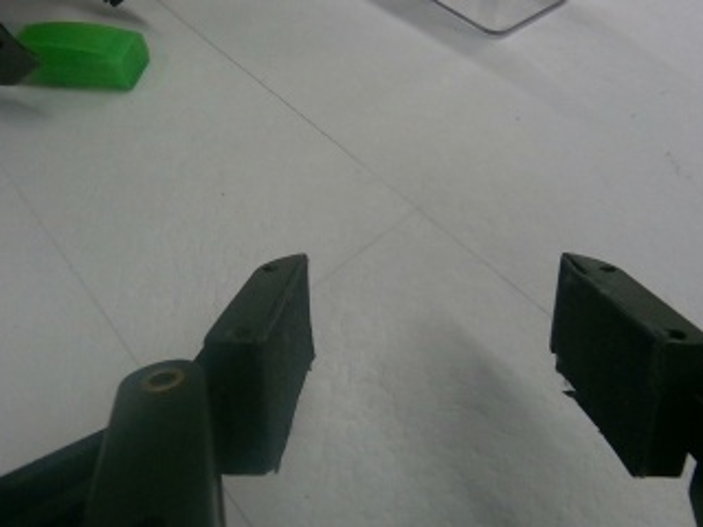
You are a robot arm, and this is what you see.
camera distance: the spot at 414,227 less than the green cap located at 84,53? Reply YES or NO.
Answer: YES
